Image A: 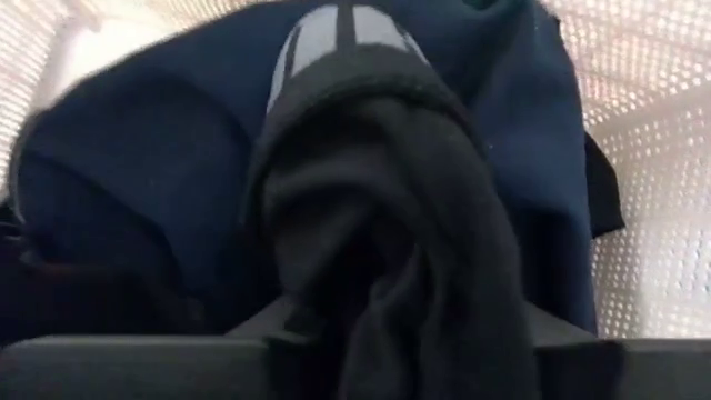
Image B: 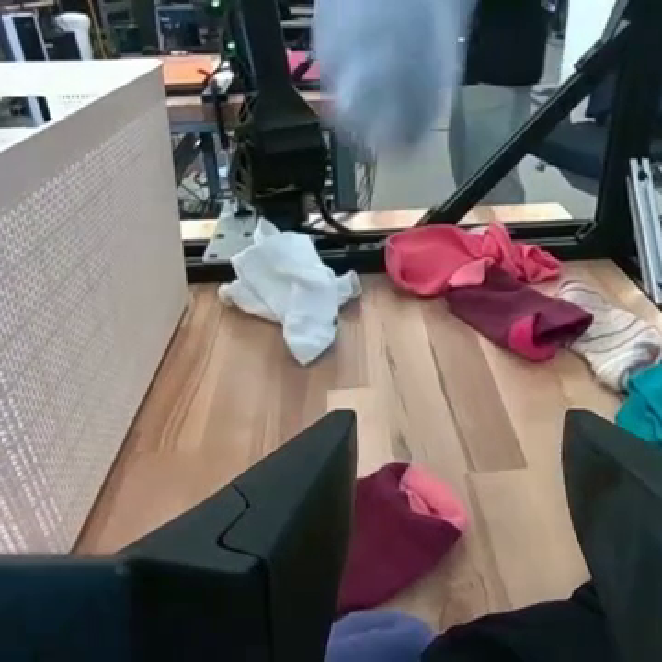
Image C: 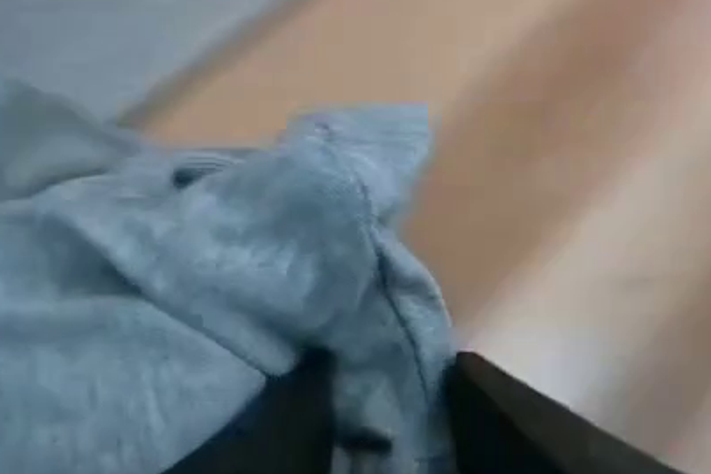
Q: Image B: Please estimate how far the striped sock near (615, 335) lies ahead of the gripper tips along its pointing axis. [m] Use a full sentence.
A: The forward offset of the striped sock near (615, 335) from the gripper's fingertips along the approach axis is 0.380 m.
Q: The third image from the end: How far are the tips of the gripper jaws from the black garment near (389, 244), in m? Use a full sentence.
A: The black garment near (389, 244) is located 0.046 m from the end effector's fingertips.
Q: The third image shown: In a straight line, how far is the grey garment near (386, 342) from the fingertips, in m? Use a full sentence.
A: The Euclidean distance from the gripper fingertips to the grey garment near (386, 342) is 0.013 m.
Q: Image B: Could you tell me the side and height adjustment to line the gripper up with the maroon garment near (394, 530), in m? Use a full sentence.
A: To center the maroon garment near (394, 530) on the tool axis, the gripper moves 0.021 m left and 0.164 m down.
